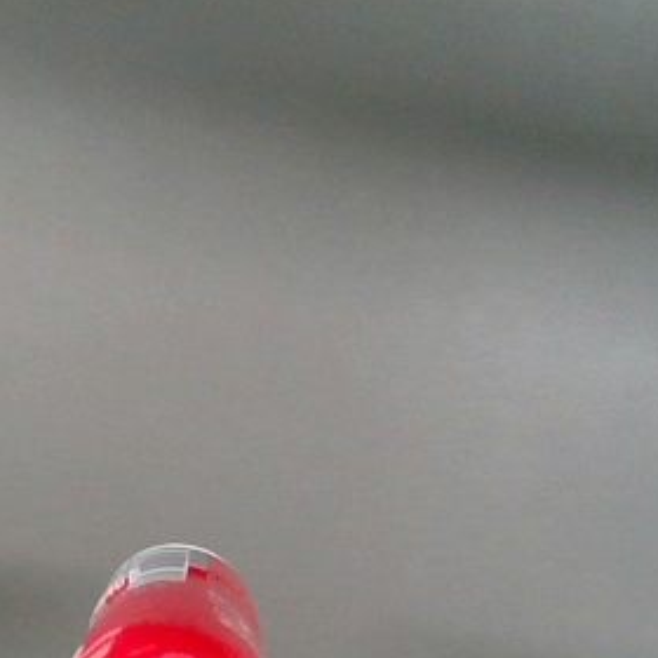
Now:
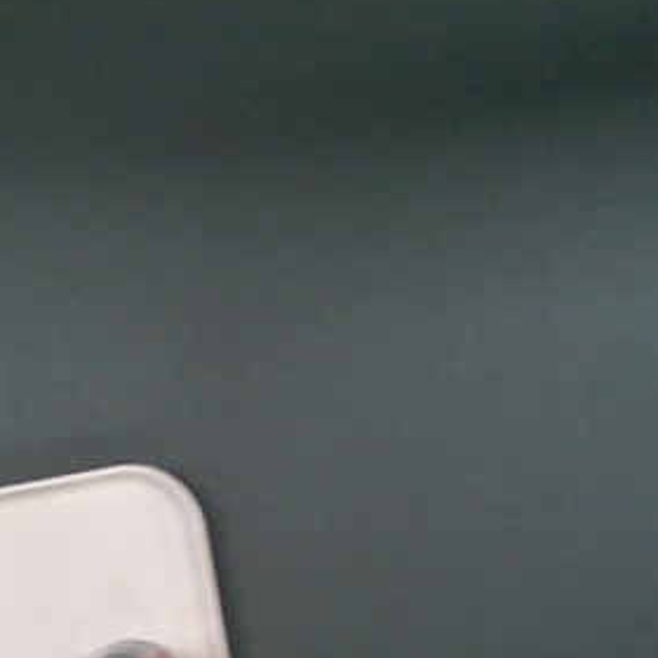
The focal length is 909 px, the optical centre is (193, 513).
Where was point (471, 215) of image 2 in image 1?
[83, 187]
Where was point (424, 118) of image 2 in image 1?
[69, 102]
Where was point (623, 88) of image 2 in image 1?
[221, 128]
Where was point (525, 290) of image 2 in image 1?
[107, 257]
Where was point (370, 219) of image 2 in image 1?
[8, 167]
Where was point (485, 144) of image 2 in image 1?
[109, 137]
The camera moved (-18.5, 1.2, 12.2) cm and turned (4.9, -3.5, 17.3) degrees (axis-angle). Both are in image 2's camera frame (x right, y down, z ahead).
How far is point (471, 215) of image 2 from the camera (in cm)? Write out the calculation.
In image 1: (83, 187)
Lens distortion: small
Corrected for the turn = (83, 187) rotated by (-4.9, 3.5, -17.3) degrees = (63, 311)
Shift in x = 63 - 471 = -408 px
Pixels from centre = 63 - 193 = -130 px
Depth = (focal length · move right - pixels from centre · move ahead) / shift = (909 · (-18.5) - (-130) · 12.2) / (-408) = (-16816.5 - (-1586)) / (-408) = -15230.5 / (-408) = 37.3 cm
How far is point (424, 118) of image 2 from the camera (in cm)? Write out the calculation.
In image 1: (69, 102)
Lens distortion: small
Corrected for the turn = (69, 102) rotated by (-4.9, 3.5, -17.3) degrees = (27, 239)
Shift in x = 27 - 424 = -397 px
Pixels from centre = 27 - 193 = -166 px
Depth = (focal length · move right - pixels from centre · move ahead) / shift = (909 · (-18.5) - (-166) · 12.2) / (-397) = (-16816.5 - (-2025.2)) / (-397) = -14791.3 / (-397) = 37.3 cm
